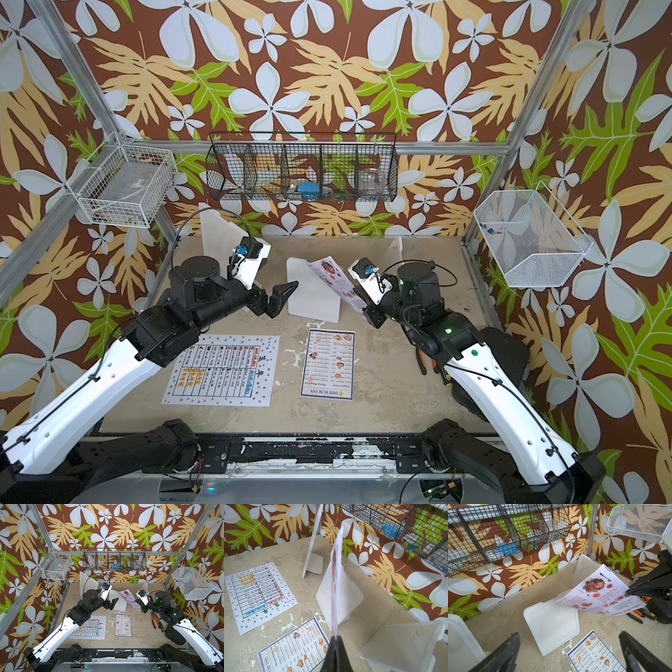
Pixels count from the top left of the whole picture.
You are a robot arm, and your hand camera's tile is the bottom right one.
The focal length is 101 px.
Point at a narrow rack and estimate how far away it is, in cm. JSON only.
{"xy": [526, 526], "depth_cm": 48.1}
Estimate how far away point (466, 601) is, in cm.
46.5
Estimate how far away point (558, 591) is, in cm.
61.1
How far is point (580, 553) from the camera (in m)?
0.873
